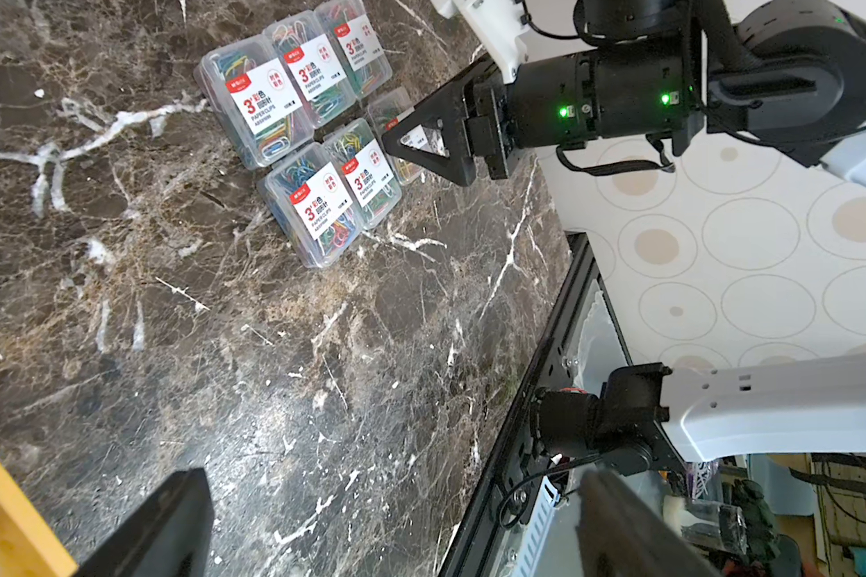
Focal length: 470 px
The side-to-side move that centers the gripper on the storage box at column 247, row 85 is 8.8 cm left.
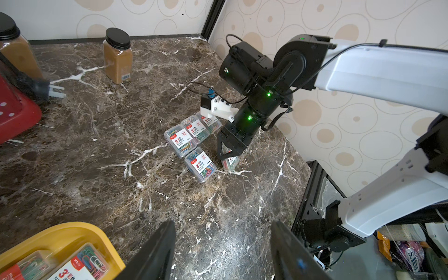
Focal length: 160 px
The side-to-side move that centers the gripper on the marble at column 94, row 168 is 23.4 cm left.
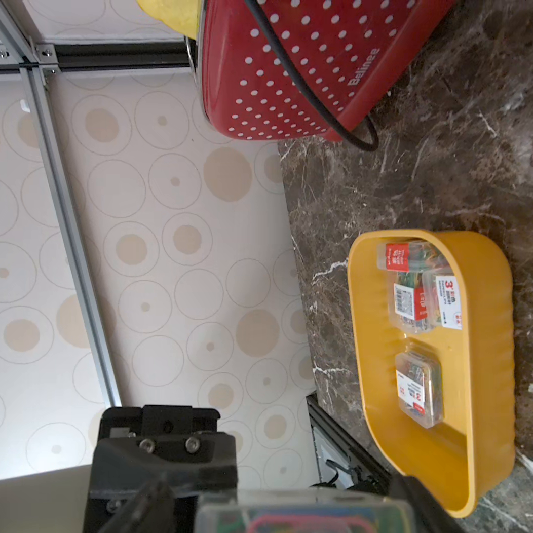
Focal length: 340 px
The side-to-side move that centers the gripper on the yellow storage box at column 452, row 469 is 17.4 cm right.
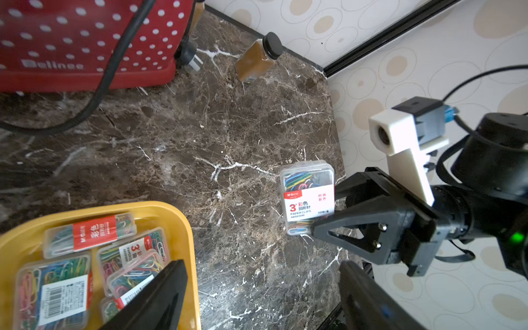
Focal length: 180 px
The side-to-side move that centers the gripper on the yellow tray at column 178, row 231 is 10.8 cm left.
